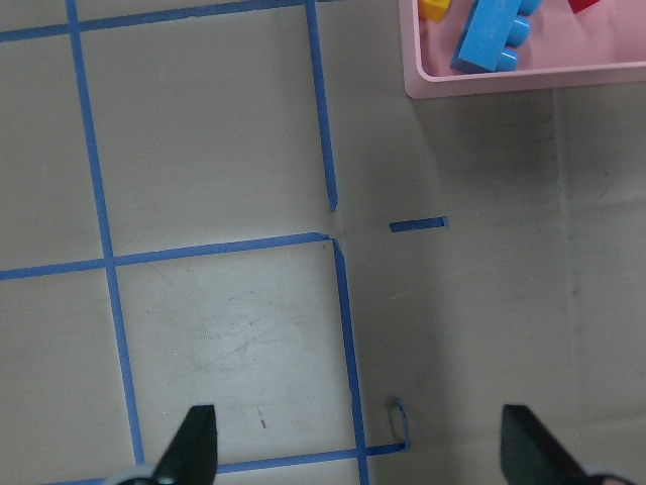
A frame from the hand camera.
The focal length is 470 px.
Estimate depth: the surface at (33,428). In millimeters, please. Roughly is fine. 504 mm
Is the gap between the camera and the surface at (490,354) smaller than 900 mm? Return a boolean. True
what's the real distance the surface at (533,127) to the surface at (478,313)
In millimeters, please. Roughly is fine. 201 mm
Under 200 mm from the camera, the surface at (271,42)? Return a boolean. False
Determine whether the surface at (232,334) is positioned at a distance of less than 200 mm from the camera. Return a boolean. False
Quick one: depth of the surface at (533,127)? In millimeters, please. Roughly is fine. 482 mm
